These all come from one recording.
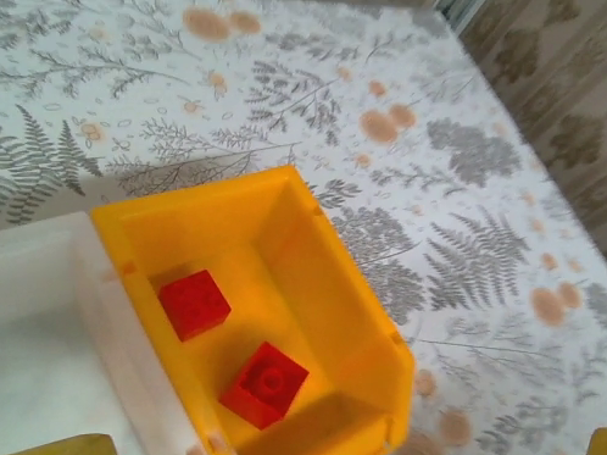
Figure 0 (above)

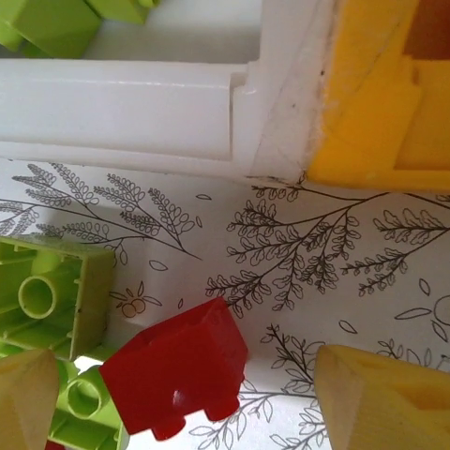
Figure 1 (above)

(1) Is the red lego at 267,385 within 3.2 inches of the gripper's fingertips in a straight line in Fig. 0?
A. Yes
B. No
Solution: B
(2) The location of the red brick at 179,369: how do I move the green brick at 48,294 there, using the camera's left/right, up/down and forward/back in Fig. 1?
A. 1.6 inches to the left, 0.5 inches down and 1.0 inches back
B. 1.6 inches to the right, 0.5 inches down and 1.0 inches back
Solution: B
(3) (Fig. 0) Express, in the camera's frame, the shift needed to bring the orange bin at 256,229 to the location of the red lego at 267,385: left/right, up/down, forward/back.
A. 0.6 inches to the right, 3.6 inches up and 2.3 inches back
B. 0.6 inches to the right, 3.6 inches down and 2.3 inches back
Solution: B
